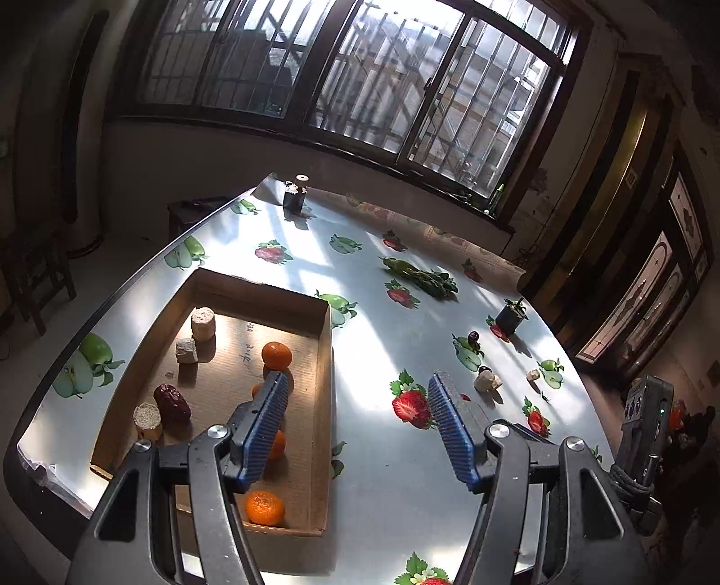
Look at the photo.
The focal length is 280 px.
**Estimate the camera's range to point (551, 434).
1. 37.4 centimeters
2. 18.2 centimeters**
1. 37.4 centimeters

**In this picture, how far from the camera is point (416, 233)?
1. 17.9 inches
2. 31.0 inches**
2. 31.0 inches

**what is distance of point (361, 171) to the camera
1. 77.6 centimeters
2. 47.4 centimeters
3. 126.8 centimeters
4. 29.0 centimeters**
3. 126.8 centimeters

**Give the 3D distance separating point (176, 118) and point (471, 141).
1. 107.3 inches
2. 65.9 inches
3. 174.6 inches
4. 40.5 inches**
2. 65.9 inches

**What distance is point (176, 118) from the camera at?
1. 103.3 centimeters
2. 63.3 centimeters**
1. 103.3 centimeters

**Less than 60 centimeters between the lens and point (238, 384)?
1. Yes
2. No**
1. Yes

